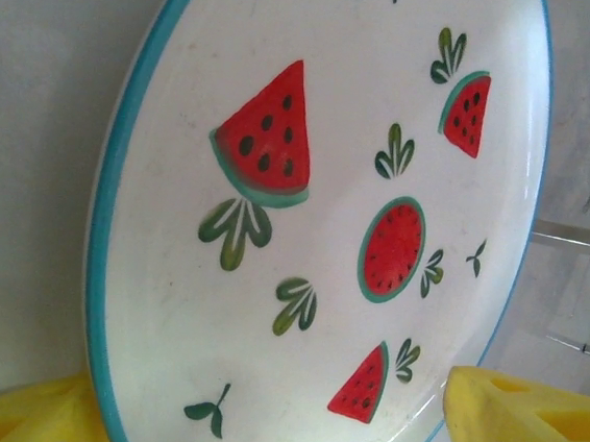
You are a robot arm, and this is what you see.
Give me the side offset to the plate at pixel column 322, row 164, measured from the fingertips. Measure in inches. Probably 0.4 inches to the right.
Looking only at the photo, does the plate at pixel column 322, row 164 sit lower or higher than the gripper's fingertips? The plate at pixel column 322, row 164 is higher in the photo.
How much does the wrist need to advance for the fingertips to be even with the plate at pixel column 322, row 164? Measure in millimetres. About 44 millimetres along the axis.
